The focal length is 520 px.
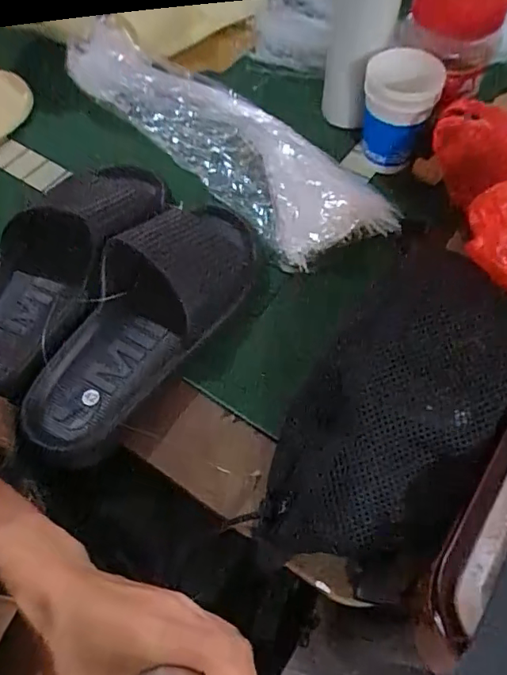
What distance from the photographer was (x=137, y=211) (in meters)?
0.467

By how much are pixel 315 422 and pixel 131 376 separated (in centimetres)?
15.2

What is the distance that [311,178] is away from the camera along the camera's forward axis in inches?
19.79

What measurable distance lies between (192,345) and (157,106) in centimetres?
32.2

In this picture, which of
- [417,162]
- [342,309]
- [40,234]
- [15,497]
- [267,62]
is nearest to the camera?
[15,497]

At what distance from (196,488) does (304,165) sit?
31.4 cm

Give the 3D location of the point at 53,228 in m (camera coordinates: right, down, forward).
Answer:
(-0.184, -0.100, 0.482)

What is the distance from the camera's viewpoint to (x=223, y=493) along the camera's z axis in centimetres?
39.3

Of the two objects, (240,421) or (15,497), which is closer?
(15,497)

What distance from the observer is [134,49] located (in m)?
0.599

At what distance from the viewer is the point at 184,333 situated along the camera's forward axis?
1.441 ft

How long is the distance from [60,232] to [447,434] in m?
0.369

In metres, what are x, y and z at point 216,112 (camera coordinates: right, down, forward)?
(-0.040, -0.246, 0.577)

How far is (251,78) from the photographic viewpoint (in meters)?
0.689

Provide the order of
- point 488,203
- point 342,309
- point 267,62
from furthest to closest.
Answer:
point 267,62
point 342,309
point 488,203

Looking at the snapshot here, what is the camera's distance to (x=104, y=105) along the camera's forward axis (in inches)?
23.99

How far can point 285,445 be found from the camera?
405 millimetres

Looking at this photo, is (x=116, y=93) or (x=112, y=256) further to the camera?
(x=116, y=93)

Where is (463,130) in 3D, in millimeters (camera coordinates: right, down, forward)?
(181, -179, 454)

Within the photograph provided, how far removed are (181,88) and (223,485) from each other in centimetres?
45.4

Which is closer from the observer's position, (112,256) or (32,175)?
(112,256)

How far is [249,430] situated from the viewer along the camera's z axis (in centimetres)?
41.6

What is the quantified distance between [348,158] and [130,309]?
1.087ft
